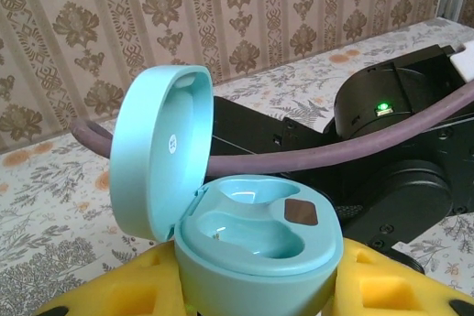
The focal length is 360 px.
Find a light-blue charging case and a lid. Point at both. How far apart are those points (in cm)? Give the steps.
Light-blue charging case: at (259, 269), depth ~ 6.7 cm
Lid: at (148, 122), depth ~ 6.7 cm
Offset across the image ~ 3.5 cm
Depth offset = 6.7 - 6.7 = 0.0 cm
Distance = sqrt(offset across the image**2 + depth offset**2) = sqrt(3.5**2 + 0.0**2) = 3.5 cm
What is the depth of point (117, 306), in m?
0.068
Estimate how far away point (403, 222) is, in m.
0.160
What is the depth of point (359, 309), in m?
0.060
